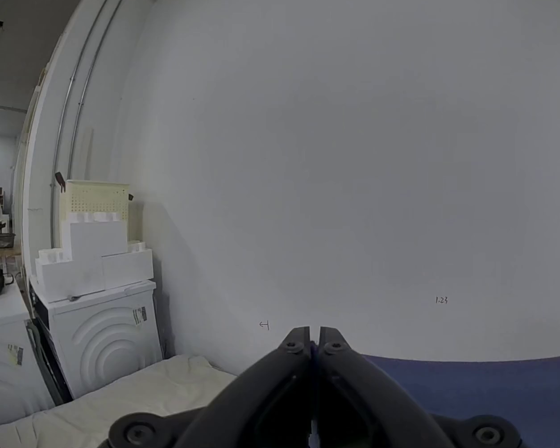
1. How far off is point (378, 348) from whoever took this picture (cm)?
74.8 centimeters
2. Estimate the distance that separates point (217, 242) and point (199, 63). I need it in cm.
96.3 centimeters
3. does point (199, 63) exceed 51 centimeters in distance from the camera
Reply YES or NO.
YES
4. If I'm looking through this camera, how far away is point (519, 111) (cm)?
49.3 centimeters
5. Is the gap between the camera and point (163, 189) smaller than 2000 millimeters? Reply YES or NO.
YES
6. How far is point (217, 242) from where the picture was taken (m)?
1.080 meters
